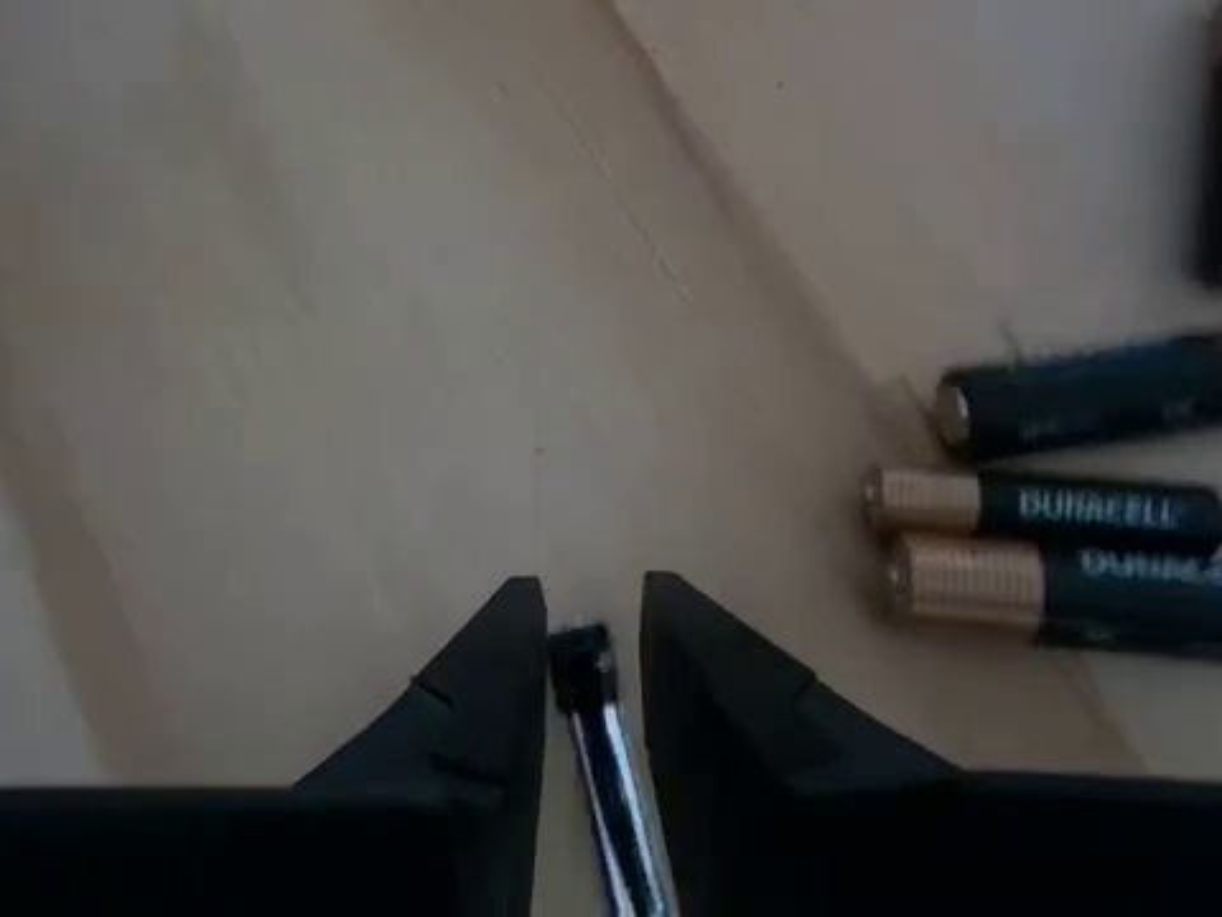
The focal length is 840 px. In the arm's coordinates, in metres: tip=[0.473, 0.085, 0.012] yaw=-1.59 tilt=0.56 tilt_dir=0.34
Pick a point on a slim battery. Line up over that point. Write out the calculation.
Slim battery: at (596, 739)
Where the gripper would land: (591, 604)
Gap right in the image: about 0.000 m
Gap up in the image: about -0.020 m
Image right, in the arm's axes = (cos(yaw), sin(yaw)) = (cos(-1.59), sin(-1.59)) = (-0.019, -1.000)
Image up, in the arm's axes = (-sin(yaw), cos(yaw)) = (1.000, -0.019)
Move = gap right * image right + gap up * image up = 0.000 * (-0.019, -1.000) + (-0.020) * (1.000, -0.019) = (-0.020, 0.000) m
Goal = tip + move = (0.473, 0.085) + (-0.020, 0.000) = (0.453, 0.085) m
Distance to move = sqrt((-0.020)^2 + 0.000^2) = 0.02000 m
Lined up already (within 0.02 m)? 0.02000 >= 0.02, so no
